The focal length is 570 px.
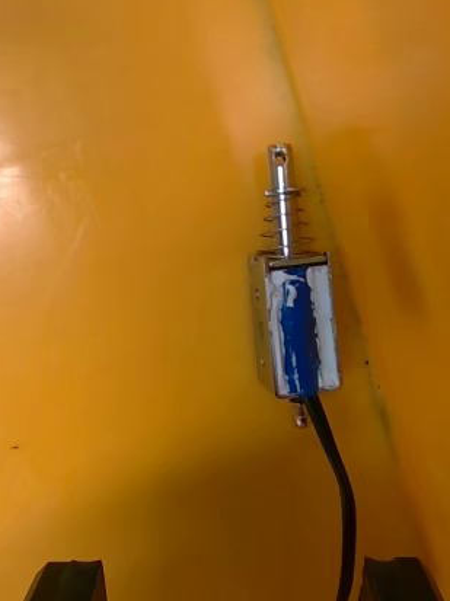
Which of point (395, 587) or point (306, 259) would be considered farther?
point (306, 259)

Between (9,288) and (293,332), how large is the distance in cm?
6.1

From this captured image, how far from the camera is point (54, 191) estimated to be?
0.122m

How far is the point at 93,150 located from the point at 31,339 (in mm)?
43

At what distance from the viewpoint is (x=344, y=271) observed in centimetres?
13.5

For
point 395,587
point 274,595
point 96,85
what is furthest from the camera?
point 274,595

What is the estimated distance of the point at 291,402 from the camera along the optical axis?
0.132m

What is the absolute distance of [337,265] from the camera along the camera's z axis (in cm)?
13.5

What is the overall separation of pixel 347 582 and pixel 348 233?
88 mm

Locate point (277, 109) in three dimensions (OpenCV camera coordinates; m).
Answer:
(0.012, -0.042, 0.127)

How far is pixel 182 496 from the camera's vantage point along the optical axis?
134 mm

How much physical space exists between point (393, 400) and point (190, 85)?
85mm

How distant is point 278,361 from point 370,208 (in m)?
0.037

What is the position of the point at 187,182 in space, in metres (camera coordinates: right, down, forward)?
(-0.008, -0.026, 0.126)

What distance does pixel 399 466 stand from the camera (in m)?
0.142

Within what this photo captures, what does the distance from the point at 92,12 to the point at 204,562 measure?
12.6 centimetres

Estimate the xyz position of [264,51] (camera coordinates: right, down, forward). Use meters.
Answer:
(0.009, -0.054, 0.125)

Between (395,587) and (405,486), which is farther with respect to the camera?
(405,486)

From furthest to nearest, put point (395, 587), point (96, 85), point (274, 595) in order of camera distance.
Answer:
1. point (274, 595)
2. point (96, 85)
3. point (395, 587)

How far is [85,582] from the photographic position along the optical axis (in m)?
0.093

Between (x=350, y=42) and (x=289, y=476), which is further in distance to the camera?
(x=289, y=476)

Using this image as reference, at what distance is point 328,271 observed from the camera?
0.400 feet

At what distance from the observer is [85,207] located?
0.404 ft
